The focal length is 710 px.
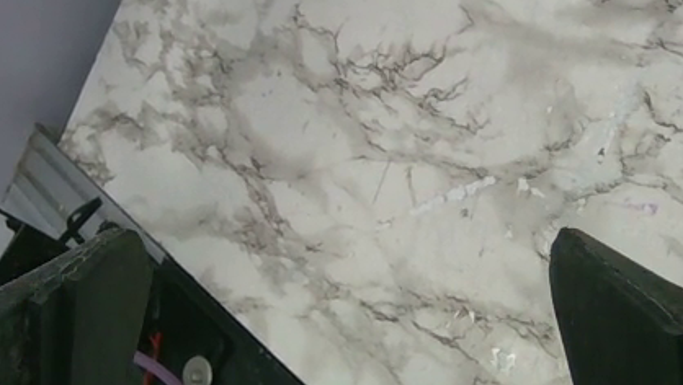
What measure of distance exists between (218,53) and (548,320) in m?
0.351

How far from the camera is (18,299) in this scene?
0.343 ft

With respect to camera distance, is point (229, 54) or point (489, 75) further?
point (229, 54)

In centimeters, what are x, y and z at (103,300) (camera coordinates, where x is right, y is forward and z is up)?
(-4.2, 12.8, -1.9)

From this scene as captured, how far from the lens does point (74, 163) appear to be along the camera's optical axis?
27.28 inches

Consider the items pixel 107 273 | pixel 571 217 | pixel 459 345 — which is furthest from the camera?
pixel 459 345

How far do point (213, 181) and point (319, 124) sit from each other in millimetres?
111

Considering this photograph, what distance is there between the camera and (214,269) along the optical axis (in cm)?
53.4

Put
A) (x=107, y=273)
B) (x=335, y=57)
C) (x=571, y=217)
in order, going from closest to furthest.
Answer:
(x=107, y=273)
(x=571, y=217)
(x=335, y=57)

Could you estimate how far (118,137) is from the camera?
0.654m

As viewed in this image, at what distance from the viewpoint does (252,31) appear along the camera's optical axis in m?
0.557

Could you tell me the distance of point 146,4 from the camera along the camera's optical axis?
2.189 ft

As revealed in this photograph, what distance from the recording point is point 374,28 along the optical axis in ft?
1.560

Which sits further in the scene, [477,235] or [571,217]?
[477,235]

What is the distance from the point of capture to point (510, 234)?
0.385 meters

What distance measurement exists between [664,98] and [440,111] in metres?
0.132

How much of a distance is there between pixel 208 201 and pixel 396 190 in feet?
0.586

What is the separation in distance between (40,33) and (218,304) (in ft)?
1.199

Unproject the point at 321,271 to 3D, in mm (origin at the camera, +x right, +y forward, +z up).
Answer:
(-13, 467, -51)

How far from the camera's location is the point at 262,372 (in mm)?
485

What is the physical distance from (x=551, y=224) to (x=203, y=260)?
278 mm

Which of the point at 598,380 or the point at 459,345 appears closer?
the point at 598,380

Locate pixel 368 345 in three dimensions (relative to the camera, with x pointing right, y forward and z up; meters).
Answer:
(0.017, 0.433, -0.092)
